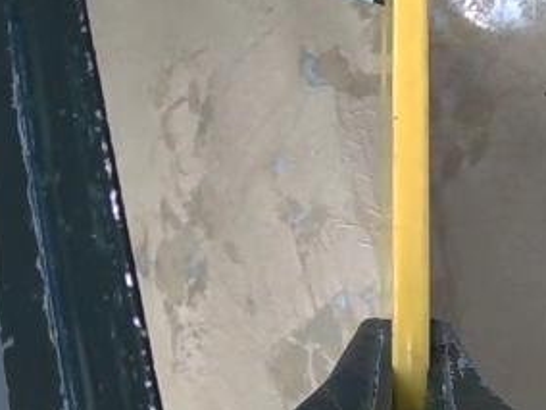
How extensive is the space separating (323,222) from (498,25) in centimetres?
11.6

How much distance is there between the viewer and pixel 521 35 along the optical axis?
0.296 meters

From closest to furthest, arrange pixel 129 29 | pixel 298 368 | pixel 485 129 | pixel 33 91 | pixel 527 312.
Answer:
pixel 527 312 < pixel 485 129 < pixel 298 368 < pixel 129 29 < pixel 33 91

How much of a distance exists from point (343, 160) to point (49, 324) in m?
0.210

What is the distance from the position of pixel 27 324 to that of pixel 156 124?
142mm

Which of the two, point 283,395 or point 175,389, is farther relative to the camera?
point 175,389

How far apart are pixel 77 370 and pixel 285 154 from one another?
17.4 centimetres

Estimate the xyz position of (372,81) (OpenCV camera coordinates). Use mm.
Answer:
(45, -55, 342)

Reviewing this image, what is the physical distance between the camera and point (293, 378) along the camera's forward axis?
34.7 cm

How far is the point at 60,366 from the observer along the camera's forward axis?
0.443 m

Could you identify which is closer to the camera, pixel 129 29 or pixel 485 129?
pixel 485 129

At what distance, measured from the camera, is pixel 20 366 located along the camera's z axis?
467 mm

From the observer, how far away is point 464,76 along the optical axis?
312 millimetres

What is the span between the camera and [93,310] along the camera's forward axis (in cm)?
43.7

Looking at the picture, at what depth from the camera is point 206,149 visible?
40.5 centimetres

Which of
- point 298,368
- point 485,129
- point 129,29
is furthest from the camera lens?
point 129,29

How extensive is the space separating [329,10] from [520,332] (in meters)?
0.178

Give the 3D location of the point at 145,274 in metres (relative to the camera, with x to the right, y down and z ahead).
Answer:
(-0.066, 0.037, 0.421)

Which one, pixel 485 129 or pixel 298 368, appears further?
pixel 298 368

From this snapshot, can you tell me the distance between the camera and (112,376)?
42.0cm

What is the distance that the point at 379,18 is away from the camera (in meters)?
0.345

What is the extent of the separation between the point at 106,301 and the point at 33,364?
0.217ft

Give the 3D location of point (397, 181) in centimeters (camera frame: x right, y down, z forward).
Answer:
(1.9, -0.4, 11.4)
